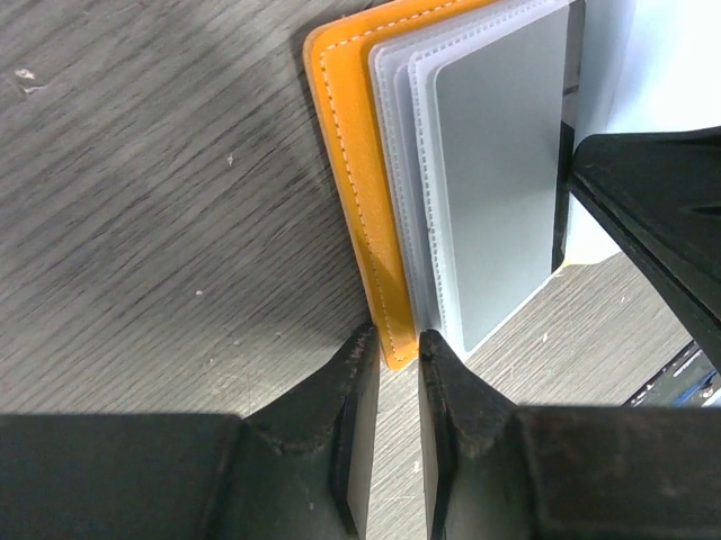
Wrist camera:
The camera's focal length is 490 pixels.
Q1. How far into the scene is the point at (597, 178), counting from the camera in m? Leave out the unit.
A1. 0.127

Q2. depth of the point at (106, 217)
Give it in m. Leave out the unit.
A2. 0.099

Q3. How far away from the viewer does the point at (71, 51) sit in m? Leave out the unit.
A3. 0.084

Q4. does the camera sit more than 0.1 meters from the point at (701, 358)
True or false?
A4. true

Q5. Please identify which of the point at (503, 219) and the point at (296, 83) is nearest the camera.
A5. point at (296, 83)

Q6. I want to know how far the point at (615, 305) is from the camera. Give it in m. Leave out the unit.
A6. 0.218

